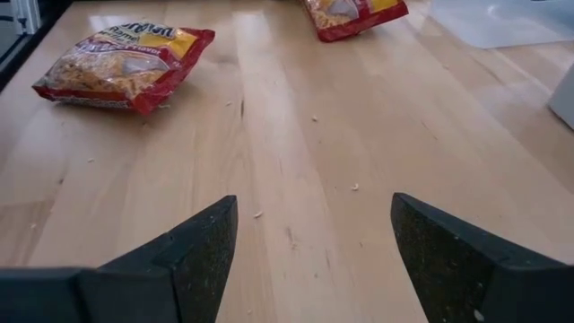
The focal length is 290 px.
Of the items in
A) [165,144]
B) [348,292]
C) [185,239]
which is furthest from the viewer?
[165,144]

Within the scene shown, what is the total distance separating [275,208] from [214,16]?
329 millimetres

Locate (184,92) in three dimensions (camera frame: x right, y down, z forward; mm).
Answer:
(-101, -67, 287)

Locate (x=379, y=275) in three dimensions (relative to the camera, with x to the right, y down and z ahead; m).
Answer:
(0.056, 0.069, 0.174)

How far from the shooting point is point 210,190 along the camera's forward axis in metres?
0.211

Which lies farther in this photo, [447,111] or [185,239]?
[447,111]

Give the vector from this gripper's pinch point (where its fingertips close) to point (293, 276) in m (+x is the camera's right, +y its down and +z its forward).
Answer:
(-0.006, 0.051, 0.063)

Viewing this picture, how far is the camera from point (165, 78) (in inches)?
10.01

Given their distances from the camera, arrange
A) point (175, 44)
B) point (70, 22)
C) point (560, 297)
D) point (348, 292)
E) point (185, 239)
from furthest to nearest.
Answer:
point (70, 22) → point (175, 44) → point (348, 292) → point (185, 239) → point (560, 297)

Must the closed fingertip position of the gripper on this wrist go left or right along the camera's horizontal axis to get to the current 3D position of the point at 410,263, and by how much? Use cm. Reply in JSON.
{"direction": "right", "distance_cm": 2.9}

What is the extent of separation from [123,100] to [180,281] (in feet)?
0.721

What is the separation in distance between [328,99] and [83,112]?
22.8 cm

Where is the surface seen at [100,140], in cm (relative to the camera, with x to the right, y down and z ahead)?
(-15.5, -1.6, 24.0)

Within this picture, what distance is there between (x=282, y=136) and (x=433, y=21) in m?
0.334

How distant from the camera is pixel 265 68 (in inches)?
12.69

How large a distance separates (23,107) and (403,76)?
0.378 metres

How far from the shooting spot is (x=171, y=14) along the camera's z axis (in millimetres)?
410

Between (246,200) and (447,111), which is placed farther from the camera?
(447,111)

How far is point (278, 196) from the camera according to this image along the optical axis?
0.209 meters

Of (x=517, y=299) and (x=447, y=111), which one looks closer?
(x=517, y=299)

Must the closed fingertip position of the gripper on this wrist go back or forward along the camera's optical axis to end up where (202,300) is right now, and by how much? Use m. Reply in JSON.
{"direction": "back", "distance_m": 0.036}

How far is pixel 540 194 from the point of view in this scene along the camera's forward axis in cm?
22.0

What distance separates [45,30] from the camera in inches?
14.38

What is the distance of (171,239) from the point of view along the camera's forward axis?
0.233 feet

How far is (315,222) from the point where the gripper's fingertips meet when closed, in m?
0.091

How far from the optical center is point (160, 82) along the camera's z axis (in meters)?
0.249

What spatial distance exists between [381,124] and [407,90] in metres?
0.068
